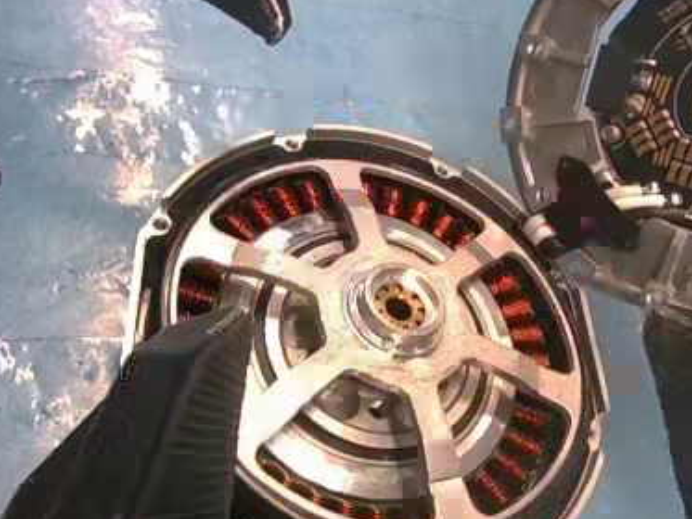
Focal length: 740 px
- From this vantage point, how far off is point (8, 254) (centimeters)? Return JSON.
- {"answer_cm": 16.1}
- What distance is the spoked rotor at (373, 356) from the camera at (centimeters)? Return JSON.
- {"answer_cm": 13.5}
- Work out how far point (60, 54) is from the camera's viewpoint. Measure in centimeters. Return JSON.
- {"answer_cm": 19.2}
- Which has the larger distance to the camera, point (535, 482) or point (65, 329)? Return JSON.
- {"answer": "point (65, 329)"}
- need distance point (329, 345) to the spoked rotor at (373, 356)
Measure in centimeters. Return JSON.
- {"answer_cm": 0.9}
- Work out how far point (179, 37) is from the camera's viewpoint. Measure in centimeters. Return JSON.
- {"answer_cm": 20.5}
